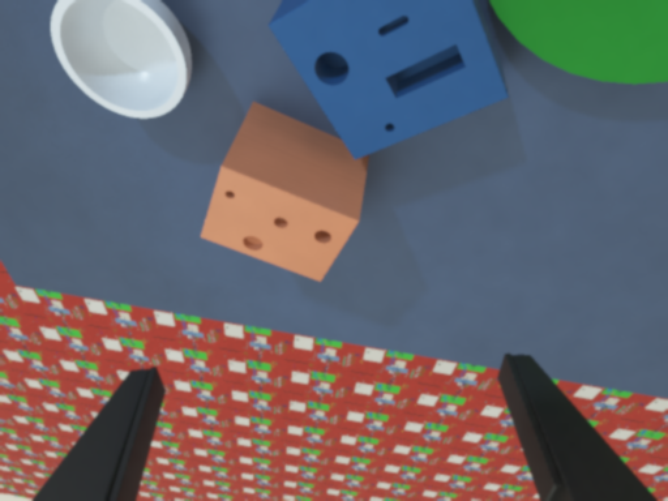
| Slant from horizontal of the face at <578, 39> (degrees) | 18 |
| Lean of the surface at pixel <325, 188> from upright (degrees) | 0 |
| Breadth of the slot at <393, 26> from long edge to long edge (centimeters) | 0.4 |
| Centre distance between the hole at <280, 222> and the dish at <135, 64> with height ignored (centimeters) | 11.3 |
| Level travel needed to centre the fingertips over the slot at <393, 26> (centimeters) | 1.8 |
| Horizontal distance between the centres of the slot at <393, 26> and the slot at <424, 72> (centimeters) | 2.7 |
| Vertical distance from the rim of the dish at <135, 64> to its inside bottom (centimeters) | 2.5 |
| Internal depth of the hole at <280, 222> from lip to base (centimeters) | 0.6 |
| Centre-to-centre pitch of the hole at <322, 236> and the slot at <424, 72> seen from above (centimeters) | 9.6 |
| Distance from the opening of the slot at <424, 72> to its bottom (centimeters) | 1.7 |
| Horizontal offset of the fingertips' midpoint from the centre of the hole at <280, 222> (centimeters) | 9.3 |
